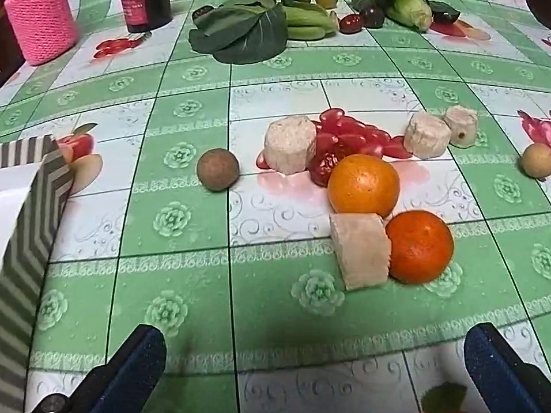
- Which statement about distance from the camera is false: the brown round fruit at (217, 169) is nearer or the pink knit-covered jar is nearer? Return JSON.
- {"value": "the pink knit-covered jar is nearer"}
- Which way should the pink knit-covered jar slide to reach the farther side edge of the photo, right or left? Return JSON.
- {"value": "right"}
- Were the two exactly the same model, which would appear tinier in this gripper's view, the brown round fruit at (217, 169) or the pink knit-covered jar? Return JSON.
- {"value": "the pink knit-covered jar"}
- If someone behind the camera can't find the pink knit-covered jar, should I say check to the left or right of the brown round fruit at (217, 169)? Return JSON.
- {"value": "left"}
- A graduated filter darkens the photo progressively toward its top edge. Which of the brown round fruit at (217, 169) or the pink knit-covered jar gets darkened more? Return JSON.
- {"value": "the pink knit-covered jar"}
